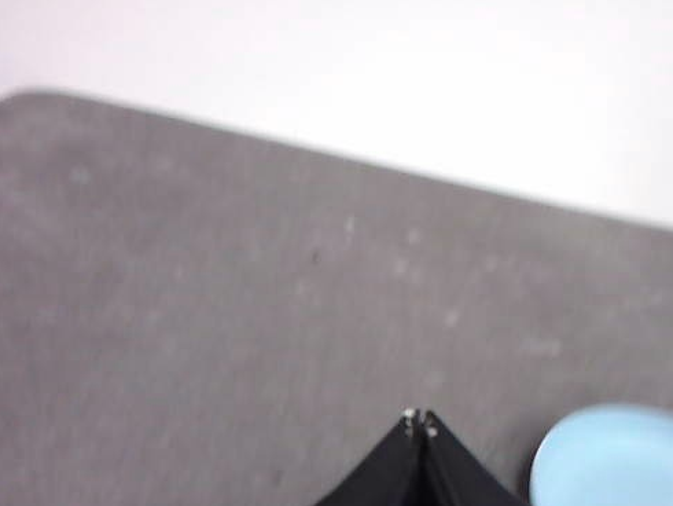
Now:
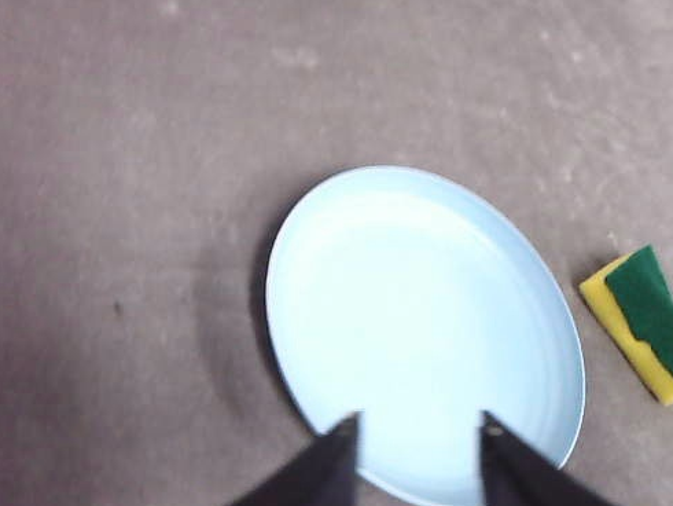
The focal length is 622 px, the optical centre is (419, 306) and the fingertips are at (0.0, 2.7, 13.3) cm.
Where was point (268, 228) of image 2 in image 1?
[528, 454]
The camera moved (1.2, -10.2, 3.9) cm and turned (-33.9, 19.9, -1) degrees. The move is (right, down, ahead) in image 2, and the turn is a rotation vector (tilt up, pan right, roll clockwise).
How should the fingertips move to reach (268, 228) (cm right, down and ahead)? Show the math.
In image 1: (528, 454)
Lens distortion: small
Corrected for the turn = (528, 454) rotated by (33.9, -19.9, 1) degrees = (304, 69)
Shift in y = 69 - 228 = -159 px
Pixels from centre = 69 - 306 = -237 px
Depth = (focal length * move down - pixels from centre * move ahead) / shift = (622 * (-10.2) - (-237) * 3.9) / (-159) = (-6344.4 - (-924.3)) / (-159) = -5420.1 / (-159) = 34.1 cm
Right of the camera = (x - centre x) * depth / focal length = (268 - 419) * 34.1 / 622 = -8.3 cm
Down from the camera = (y - centre y) * depth / focal length = (228 - 306) * 34.1 / 622 = -4.3 cm
Offset = (right, down, depth) - fingertips = (-8.3, -4.3, 34.1) - (0.0, 2.7, 13.3) = (-8.3, -7.0, 20.8) cm
Between the fingers? no
